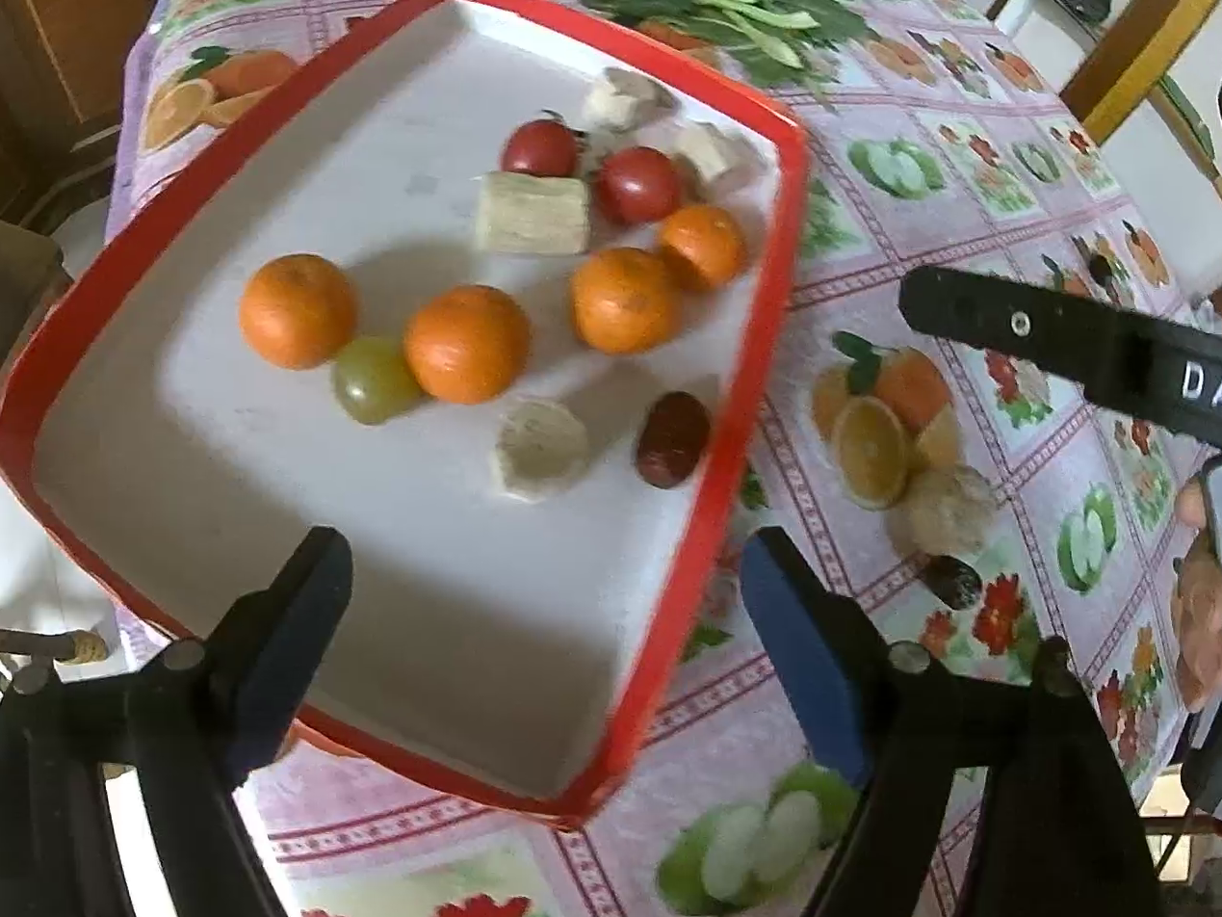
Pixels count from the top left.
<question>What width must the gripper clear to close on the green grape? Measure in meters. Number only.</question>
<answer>0.022</answer>
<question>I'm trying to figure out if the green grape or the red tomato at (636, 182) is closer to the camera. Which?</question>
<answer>green grape</answer>
